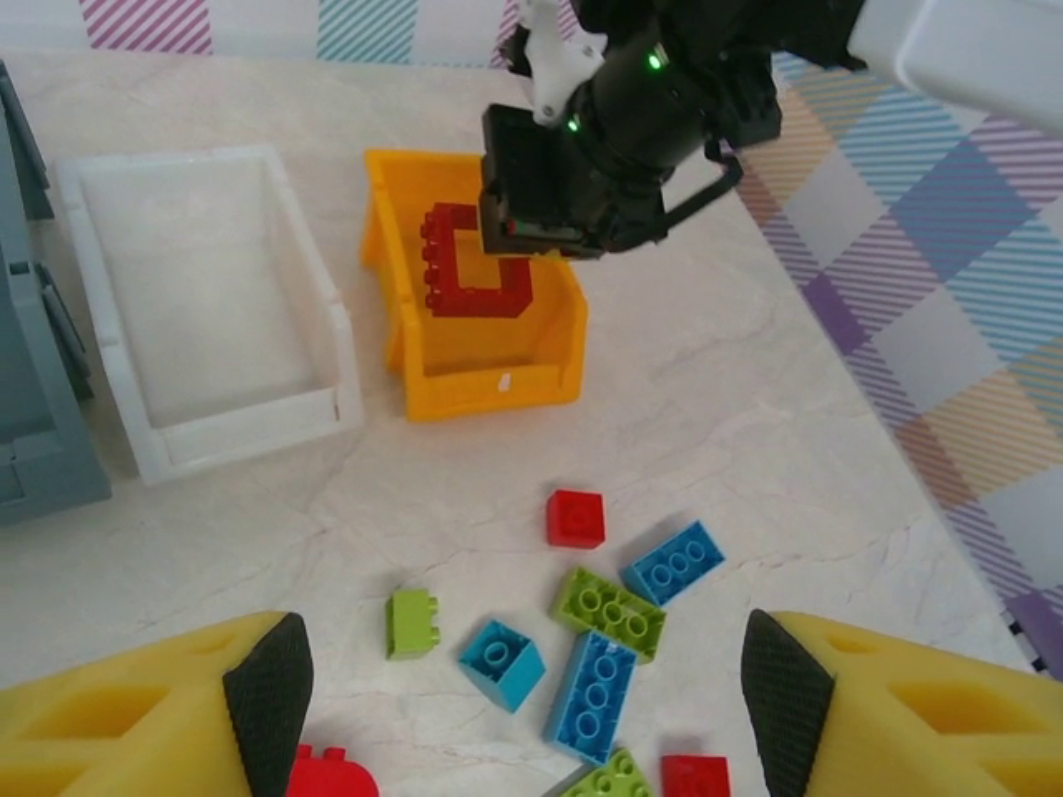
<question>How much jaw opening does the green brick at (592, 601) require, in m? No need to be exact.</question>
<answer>approximately 0.03m</answer>
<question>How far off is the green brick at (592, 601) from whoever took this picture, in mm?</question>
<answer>approximately 390mm</answer>
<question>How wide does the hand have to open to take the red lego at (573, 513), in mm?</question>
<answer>approximately 36mm</answer>
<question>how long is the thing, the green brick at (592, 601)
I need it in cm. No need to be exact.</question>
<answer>approximately 7cm</answer>
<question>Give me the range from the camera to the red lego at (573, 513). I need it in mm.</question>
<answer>approximately 411mm</answer>
